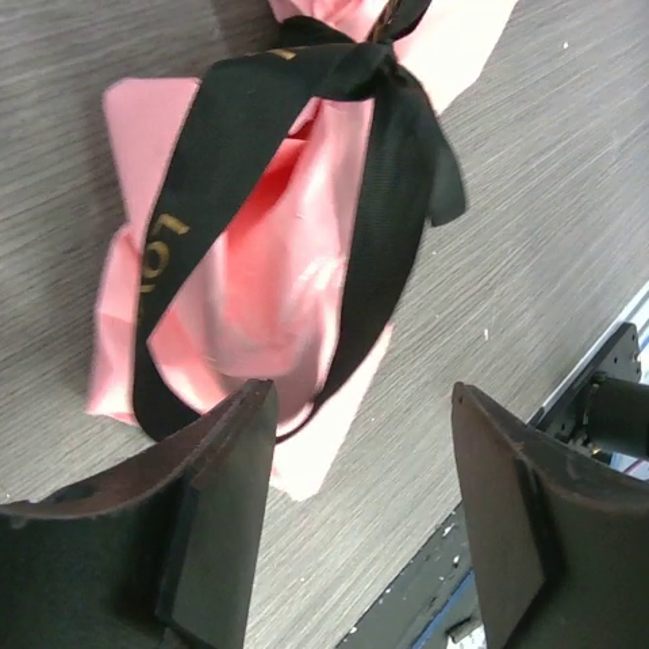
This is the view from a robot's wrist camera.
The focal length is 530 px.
State the lateral offset of the black ribbon near (x=422, y=169) with respect to the gripper tips. Measure in mm. Roughly is fine. Digits only. Positive means right.
Answer: 21
How far forward is the black ribbon near (x=422, y=169), measured from the fingertips along where the gripper points (mm)? Roughly is fine. Digits only.
Answer: 81
